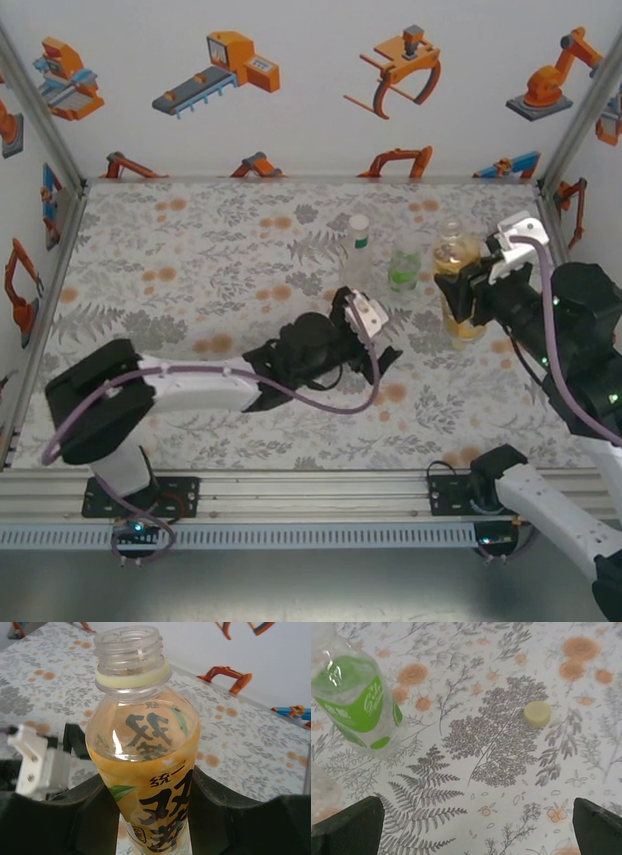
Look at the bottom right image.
Ignore everything else; how wide is the pale yellow cap @ (538,713)? [inches] Return JSON.
=> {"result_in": 1.2}
For the log: distance between the pale yellow cap @ (538,713) and the green-tinted bottle @ (351,690)? [inches] Return JSON.
=> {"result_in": 7.6}
Quick one: depth of the pale yellow cap @ (538,713)? [inches] Return JSON.
=> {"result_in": 13.8}
